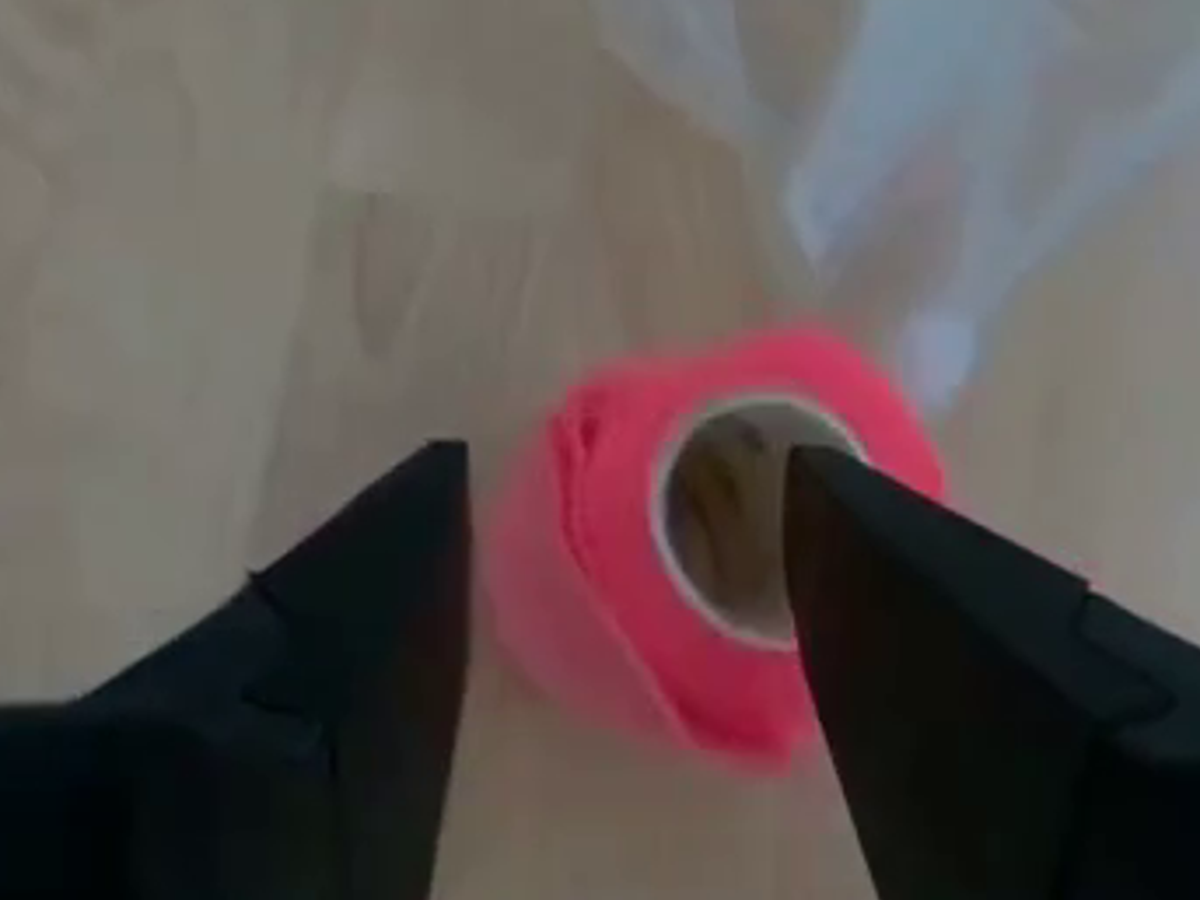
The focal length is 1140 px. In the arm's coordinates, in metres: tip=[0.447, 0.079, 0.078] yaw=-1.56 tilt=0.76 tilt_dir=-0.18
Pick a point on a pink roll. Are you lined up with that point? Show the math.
Pink roll: pixel (631, 548)
Going straight down, the gripper lands at: (577, 527)
Offset right in the picture ≈ 0.006 m
Offset up in the picture ≈ -0.003 m
Picture right, in the arm's axes = (cos(yaw), sin(yaw)) = (cos(-1.56), sin(-1.56)) = (0.011, -1.000)
Picture up, in the arm's axes = (-sin(yaw), cos(yaw)) = (1.000, 0.011)
Move = offset right × picture right + offset up × picture up = 0.006 × (0.011, -1.000) + (-0.003) × (1.000, 0.011) = (-0.003, -0.006) m
Target = tip + move = (0.447, 0.079) + (-0.003, -0.006) = (0.444, 0.073) m
Distance to move = √((-0.003)² + (-0.006)²) = 0.007 m
Lined up (within 0.02 m)? 0.007 < 0.02, so yes
